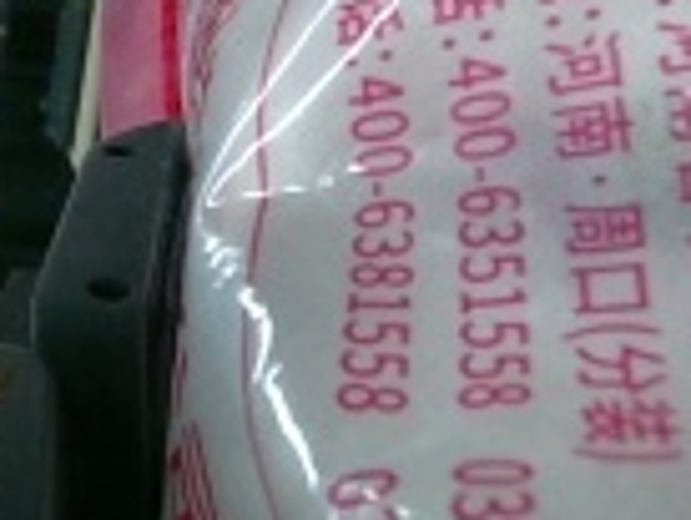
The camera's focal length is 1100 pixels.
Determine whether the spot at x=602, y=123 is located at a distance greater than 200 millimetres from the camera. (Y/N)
N
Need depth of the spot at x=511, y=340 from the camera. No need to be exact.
81 millimetres
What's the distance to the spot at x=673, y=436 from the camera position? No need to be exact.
76 millimetres
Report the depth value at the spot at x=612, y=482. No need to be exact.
75 millimetres
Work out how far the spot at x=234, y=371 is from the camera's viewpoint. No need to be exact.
83 millimetres
